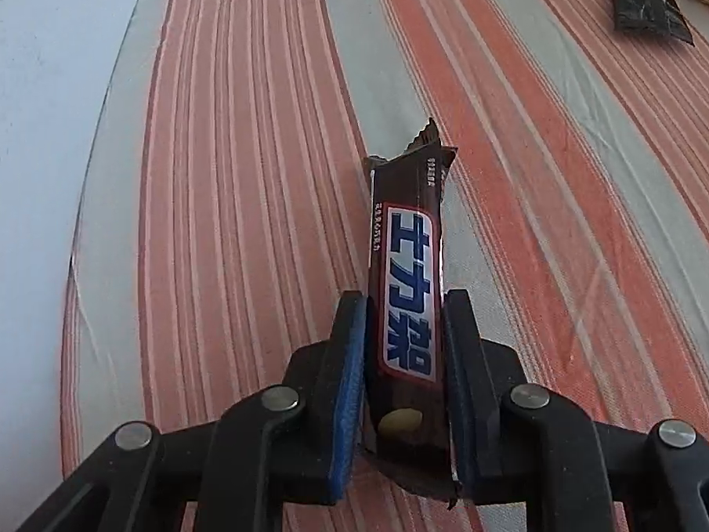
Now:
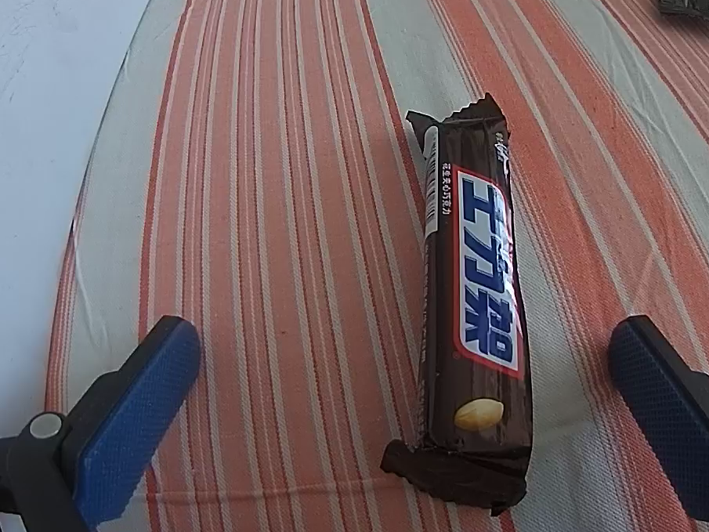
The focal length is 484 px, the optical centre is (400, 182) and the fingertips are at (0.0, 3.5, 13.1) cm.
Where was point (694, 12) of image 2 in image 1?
[649, 24]
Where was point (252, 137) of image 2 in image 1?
[230, 171]
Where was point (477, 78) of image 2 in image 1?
[436, 104]
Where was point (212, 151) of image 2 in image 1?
[194, 187]
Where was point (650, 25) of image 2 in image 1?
[606, 40]
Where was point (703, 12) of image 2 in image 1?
[659, 24]
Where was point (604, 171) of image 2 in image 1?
[555, 191]
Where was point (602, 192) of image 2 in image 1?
[552, 211]
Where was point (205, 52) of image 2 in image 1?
[182, 88]
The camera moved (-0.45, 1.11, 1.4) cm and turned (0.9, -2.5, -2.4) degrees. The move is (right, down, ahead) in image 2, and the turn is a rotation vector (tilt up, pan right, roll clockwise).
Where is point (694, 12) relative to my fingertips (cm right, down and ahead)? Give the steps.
Same point in image 1: (649, 24)
Lens distortion: too large to triangulate
Depth: about 18.4 cm
Right of the camera: about 13.6 cm
Down from the camera: about -7.9 cm
Offset = (right, down, depth) - fingertips = (13.6, -7.9, 18.4) - (0.0, 3.5, 13.1) = (13.6, -11.4, 5.3) cm
Between the fingers? no
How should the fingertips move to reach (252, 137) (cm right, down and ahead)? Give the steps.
Same point in image 1: (230, 171)
Lens distortion: small
Corrected for the turn = (230, 171) rotated by (-0.9, 2.5, 2.4) degrees = (254, 172)
Parallax in y = 172 - 137 = 35 px
Pixels from centre = 172 - 182 = -10 px
Depth = (focal length * move down - pixels from centre * move ahead) / parallax = (484 * 1.11 - (-10) * 1.4) / 35 = (537.24 - (-14)) / 35 = 551.24 / 35 = 15.7 cm
Right of the camera: about -5.0 cm
Down from the camera: about -1.5 cm
Offset = (right, down, depth) - fingertips = (-5.0, -1.5, 15.7) - (0.0, 3.5, 13.1) = (-5.0, -5.0, 2.6) cm
Between the fingers? no
